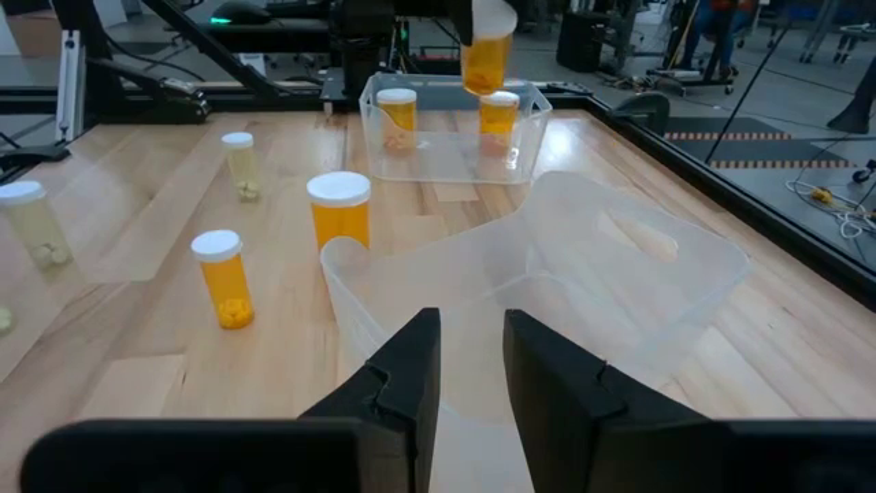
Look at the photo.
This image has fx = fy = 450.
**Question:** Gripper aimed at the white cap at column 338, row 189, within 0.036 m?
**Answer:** No.

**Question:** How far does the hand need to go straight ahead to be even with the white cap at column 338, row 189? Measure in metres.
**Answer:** Approximately 0.215 m.

